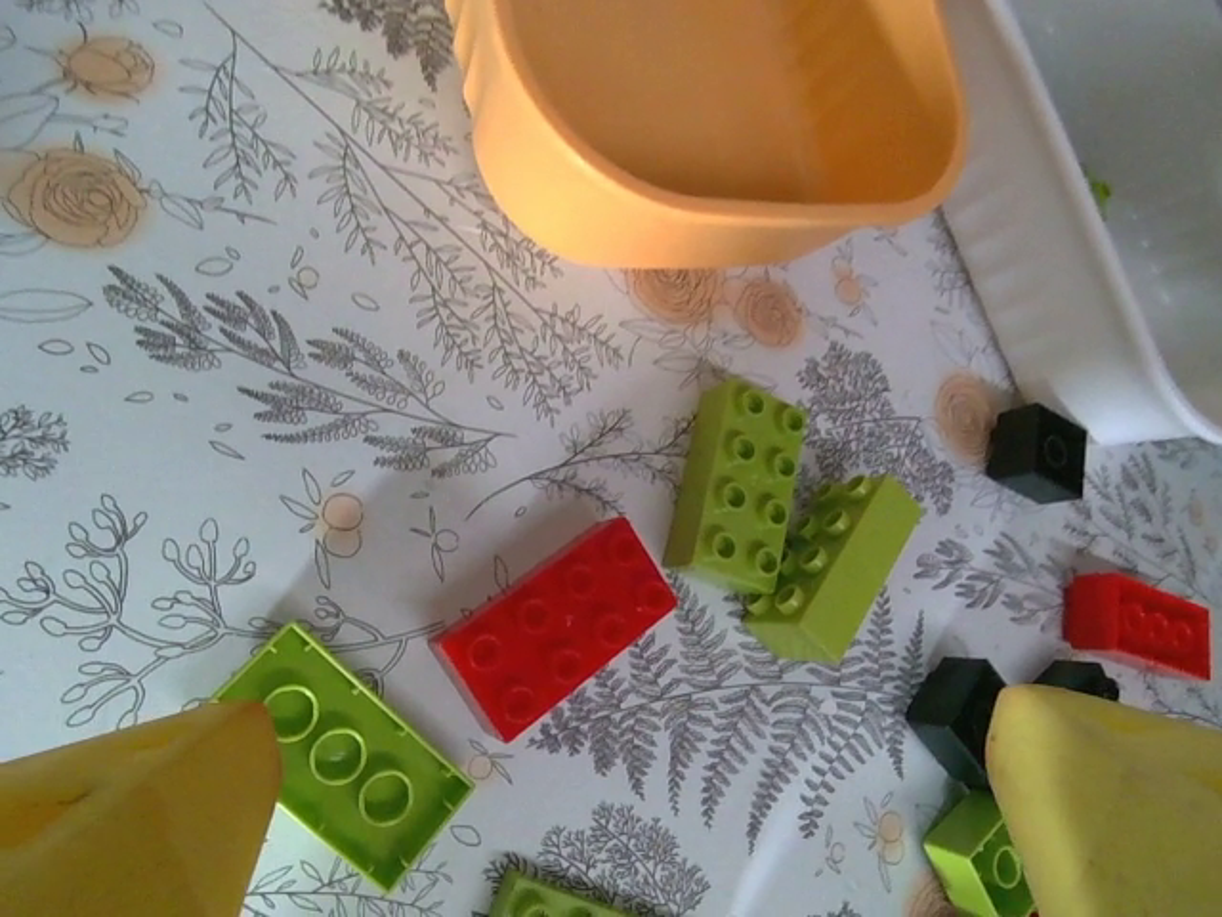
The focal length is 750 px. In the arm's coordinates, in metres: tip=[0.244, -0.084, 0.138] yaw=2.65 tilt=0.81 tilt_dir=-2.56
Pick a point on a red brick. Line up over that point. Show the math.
Red brick: pixel (554, 623)
Where the gripper would land: (426, 684)
Error right in the image ≈ 0.029 m
Error up in the image ≈ 0.016 m
Image right, in the arm's axes = (cos(yaw), sin(yaw)) = (cos(2.65), sin(2.65)) = (-0.882, 0.472)
Image up, in the arm's axes = (-sin(yaw), cos(yaw)) = (-0.472, -0.882)
Move = error right × image right + error up × image up = 0.029 × (-0.882, 0.472) + 0.016 × (-0.472, -0.882) = (-0.033, 0.000) m
Target = tip + move = (0.244, -0.084) + (-0.033, 0.000) = (0.211, -0.084) m
Length of the move = √((-0.033)² + 0.000²) = 0.033 m
Lined up to begin with (within 0.02 m)? 0.033 ≥ 0.02, so no
